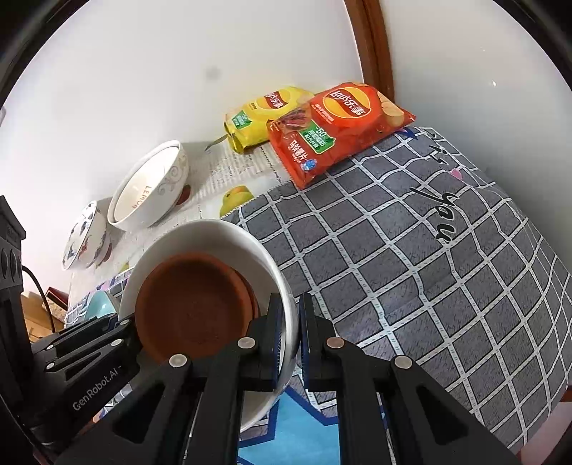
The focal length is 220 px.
what is distance between the point at (x=204, y=148) and the clay dish at (x=193, y=304)
(in m)
0.401 metres
Need to know how much deeper the point at (x=323, y=393) is than the clay dish at (x=193, y=304). (in m)
0.034 metres
which of the point at (x=204, y=148) and the point at (x=218, y=280) does the camera see from farther away
The point at (x=204, y=148)
Need to know how much deeper the point at (x=381, y=208) is than the point at (x=140, y=293). (in m)
0.111 metres
Distance from the point at (x=118, y=363) to the point at (x=381, y=208)? (in m)
0.253 metres
What distance separates the point at (x=308, y=344) from the camera? (in m)
0.079 metres
